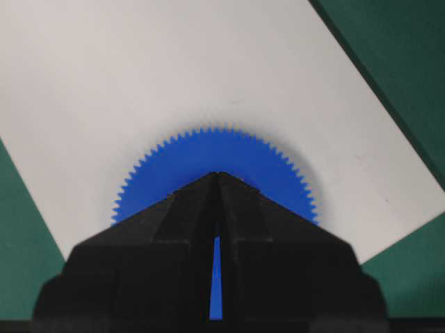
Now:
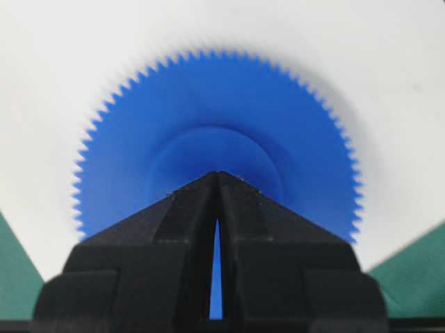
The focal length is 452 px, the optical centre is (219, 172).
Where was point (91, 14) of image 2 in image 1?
[125, 101]
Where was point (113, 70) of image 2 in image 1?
[139, 140]
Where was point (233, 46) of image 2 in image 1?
[224, 126]
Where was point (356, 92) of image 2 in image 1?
[311, 160]
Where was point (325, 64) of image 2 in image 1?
[289, 140]
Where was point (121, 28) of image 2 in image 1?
[146, 111]
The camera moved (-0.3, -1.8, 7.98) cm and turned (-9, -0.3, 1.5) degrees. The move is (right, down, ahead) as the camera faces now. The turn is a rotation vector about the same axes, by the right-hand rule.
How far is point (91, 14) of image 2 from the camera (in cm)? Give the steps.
Match in image 1: (125, 101)
Lens distortion: small
Corrected for the turn = (125, 101) rotated by (9, 0.3, -1.5) degrees = (121, 29)
Disparity in x = 121 − 91 = 30 px
Pixels from centre = 121 − 219 = -98 px
Depth = (focal length × move right − pixels from centre × move ahead) ÷ disparity = (452 × (-0.3) − (-98) × 7.98) ÷ 30 = (-135.6 − (-782.04)) ÷ 30 = 646.44 ÷ 30 = 21.5 cm
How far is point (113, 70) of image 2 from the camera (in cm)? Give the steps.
Match in image 1: (139, 140)
Lens distortion: small
Corrected for the turn = (139, 140) rotated by (9, 0.3, -1.5) degrees = (138, 69)
Disparity in x = 138 − 113 = 25 px
Pixels from centre = 138 − 219 = -81 px
Depth = (focal length × move right − pixels from centre × move ahead) ÷ disparity = (452 × (-0.3) − (-81) × 7.98) ÷ 25 = (-135.6 − (-646.38)) ÷ 25 = 510.78 ÷ 25 = 20.4 cm
